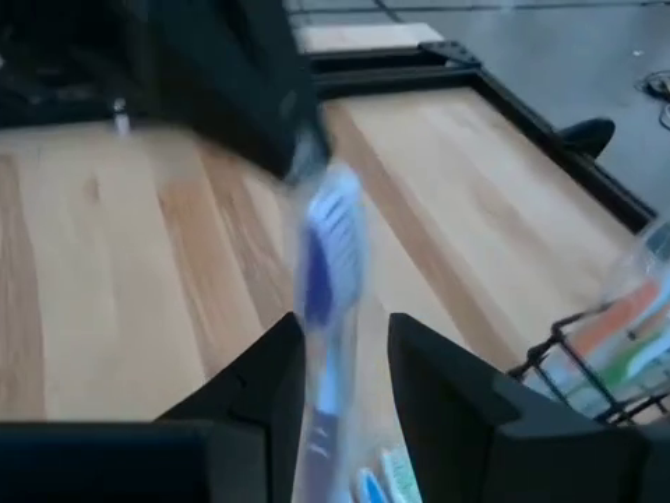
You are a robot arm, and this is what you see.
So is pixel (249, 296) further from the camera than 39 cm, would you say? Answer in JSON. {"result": false}
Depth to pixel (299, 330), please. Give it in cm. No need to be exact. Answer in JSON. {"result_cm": 9}
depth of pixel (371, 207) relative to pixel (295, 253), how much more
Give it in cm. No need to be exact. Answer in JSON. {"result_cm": 5}
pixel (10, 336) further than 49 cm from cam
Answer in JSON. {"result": false}
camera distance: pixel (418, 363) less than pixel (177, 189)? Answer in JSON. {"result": true}
